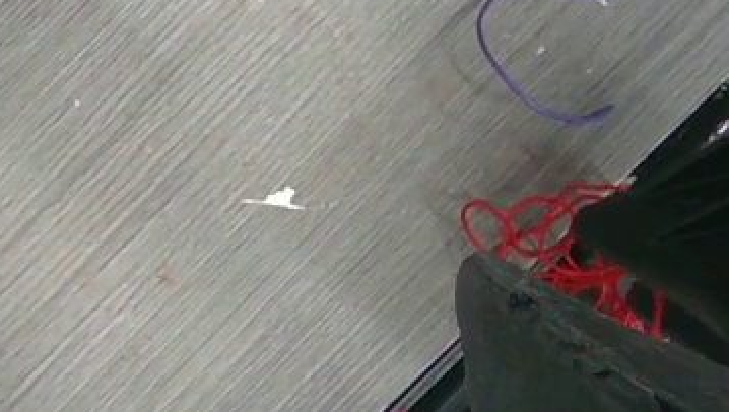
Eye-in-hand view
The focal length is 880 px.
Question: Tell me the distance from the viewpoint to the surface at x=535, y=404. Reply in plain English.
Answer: It's about 0.117 meters away.

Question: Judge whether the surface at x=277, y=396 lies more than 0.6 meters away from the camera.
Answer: nope

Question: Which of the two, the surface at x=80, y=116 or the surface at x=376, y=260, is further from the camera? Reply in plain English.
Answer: The surface at x=376, y=260.

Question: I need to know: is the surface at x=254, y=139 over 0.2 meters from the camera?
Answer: yep

